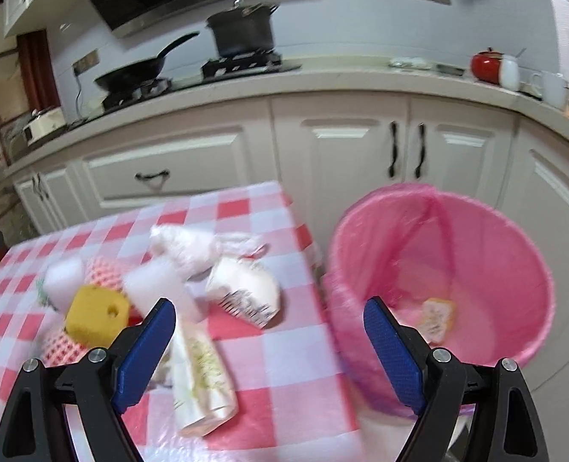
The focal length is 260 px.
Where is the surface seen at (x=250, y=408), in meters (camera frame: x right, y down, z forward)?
(-0.026, 0.148, 0.182)

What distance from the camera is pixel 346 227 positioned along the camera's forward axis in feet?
0.839

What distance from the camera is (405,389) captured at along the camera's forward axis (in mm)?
68

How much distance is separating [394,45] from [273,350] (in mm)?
1117

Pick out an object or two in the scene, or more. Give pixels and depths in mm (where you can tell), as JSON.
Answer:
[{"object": "yellow sponge", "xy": [98, 315], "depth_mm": 172}, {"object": "red kettle", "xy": [486, 66]}, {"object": "printed wrapper", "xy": [247, 287], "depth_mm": 240}, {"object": "crumpled white bag", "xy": [192, 246], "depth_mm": 290}, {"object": "red-checked table", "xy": [268, 377], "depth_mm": 205}, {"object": "flat packet", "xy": [204, 377], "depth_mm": 171}]

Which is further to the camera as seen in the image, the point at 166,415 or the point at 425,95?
the point at 425,95

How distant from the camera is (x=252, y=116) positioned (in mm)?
537

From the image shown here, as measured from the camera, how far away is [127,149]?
2.095 ft

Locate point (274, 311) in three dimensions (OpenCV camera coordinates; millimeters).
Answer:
(-9, 77, 242)

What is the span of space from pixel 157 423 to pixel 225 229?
0.942 feet

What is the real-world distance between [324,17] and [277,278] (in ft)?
3.369

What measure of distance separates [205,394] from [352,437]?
119 millimetres

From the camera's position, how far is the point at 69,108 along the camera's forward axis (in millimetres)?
1121

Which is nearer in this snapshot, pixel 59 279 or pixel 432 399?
pixel 432 399

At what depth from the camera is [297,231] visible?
1.234ft

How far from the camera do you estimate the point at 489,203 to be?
53.2 cm

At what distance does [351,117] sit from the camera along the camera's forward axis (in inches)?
19.73

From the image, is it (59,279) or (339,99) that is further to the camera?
(339,99)
